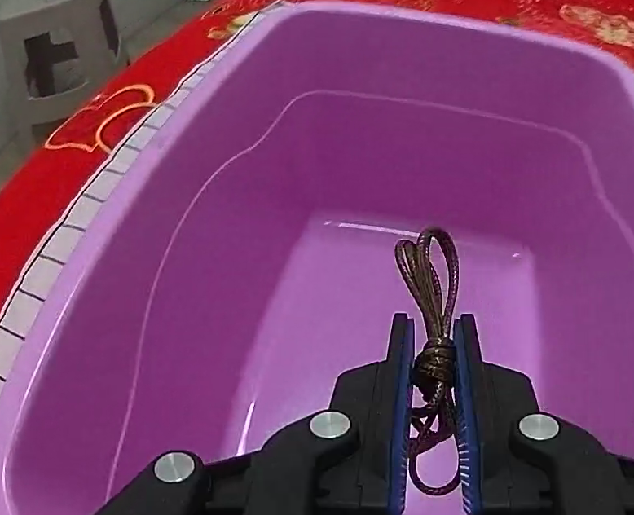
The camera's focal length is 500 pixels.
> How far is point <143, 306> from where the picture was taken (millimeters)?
About 219 mm.
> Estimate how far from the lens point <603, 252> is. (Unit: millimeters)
About 260 mm.
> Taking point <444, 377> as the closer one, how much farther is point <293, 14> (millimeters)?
About 198 mm.
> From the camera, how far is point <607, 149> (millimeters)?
About 270 mm.
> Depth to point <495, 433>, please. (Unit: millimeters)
About 79 mm.
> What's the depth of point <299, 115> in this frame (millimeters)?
About 357 mm.
